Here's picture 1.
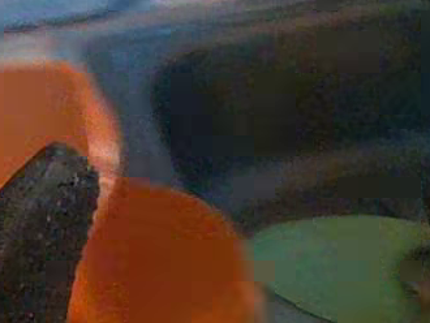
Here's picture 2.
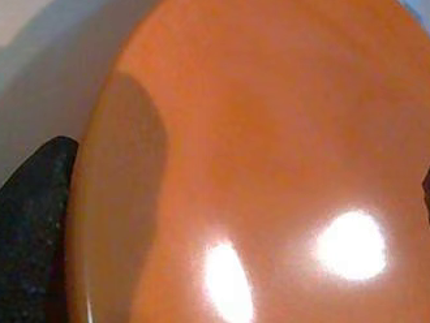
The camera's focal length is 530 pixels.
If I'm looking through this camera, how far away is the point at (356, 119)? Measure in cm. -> 18.8 cm.
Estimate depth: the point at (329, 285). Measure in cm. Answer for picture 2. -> Roughly 14.8 cm from the viewpoint.
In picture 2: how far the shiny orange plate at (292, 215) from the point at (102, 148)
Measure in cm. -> Somewhere around 6.9 cm.
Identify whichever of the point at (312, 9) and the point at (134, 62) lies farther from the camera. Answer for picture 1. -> The point at (312, 9) sits farther back.
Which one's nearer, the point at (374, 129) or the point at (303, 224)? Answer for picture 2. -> the point at (303, 224)
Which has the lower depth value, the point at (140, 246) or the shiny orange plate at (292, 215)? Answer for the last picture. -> The point at (140, 246) is the nearer one.
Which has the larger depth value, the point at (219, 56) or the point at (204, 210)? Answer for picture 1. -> The farther one is the point at (219, 56).
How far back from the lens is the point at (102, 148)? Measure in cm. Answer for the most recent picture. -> Estimated at 9.7 cm.
